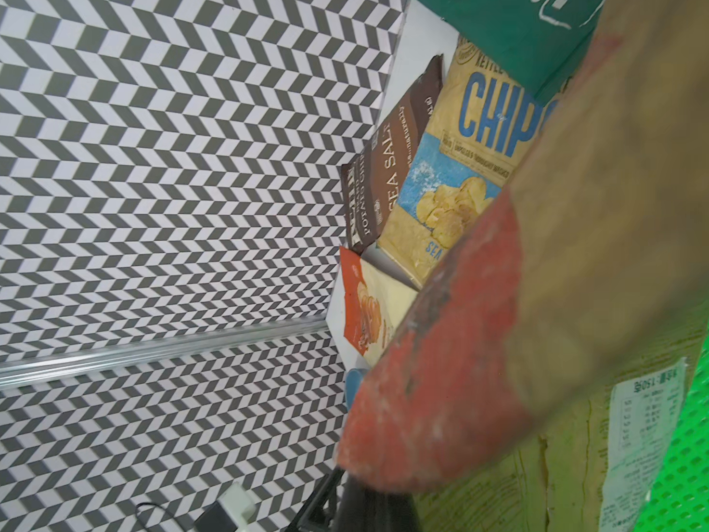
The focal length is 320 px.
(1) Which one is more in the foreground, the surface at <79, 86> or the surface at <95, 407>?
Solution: the surface at <79, 86>
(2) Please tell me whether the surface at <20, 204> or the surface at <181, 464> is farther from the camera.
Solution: the surface at <181, 464>
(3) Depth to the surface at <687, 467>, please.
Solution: 22.7 cm
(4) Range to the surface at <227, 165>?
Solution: 51.9 cm
